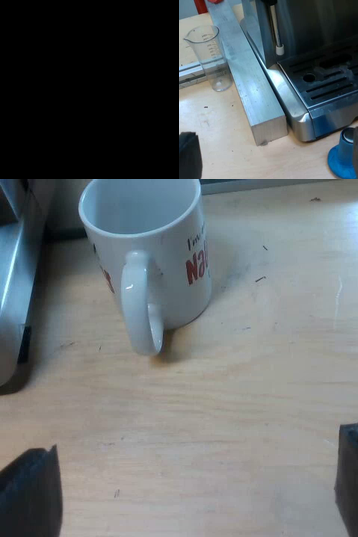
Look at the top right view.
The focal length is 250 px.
true distance the thick aluminium bar at (243, 75) to point (317, 39) (inches) = 5.3
the blue tamper at (343, 154) range from camera (inches) = 12.0
deeper of point (317, 39) and point (306, 120) = point (317, 39)
